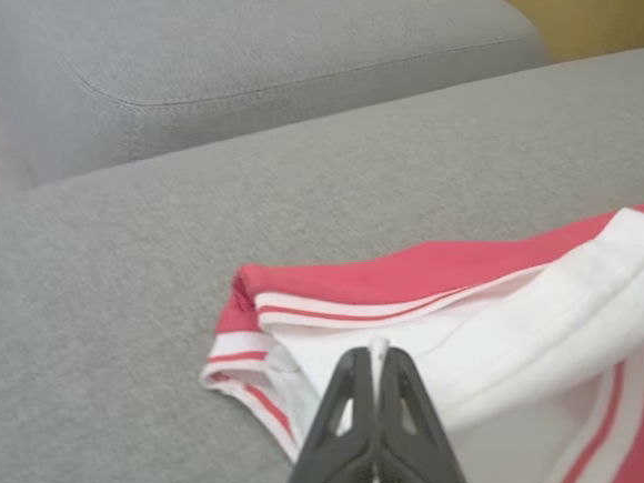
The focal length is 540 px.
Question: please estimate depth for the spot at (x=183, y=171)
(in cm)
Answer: 31.4 cm, roughly.

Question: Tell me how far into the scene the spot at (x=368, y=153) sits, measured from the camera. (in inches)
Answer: Maybe 12.8 in.

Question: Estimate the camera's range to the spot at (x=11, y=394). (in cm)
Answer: It's 18.7 cm away.

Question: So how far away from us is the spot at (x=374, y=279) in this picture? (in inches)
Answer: Around 7.9 in.

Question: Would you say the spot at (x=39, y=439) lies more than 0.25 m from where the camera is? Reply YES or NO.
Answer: NO.

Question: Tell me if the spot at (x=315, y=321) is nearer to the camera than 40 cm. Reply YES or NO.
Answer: YES.

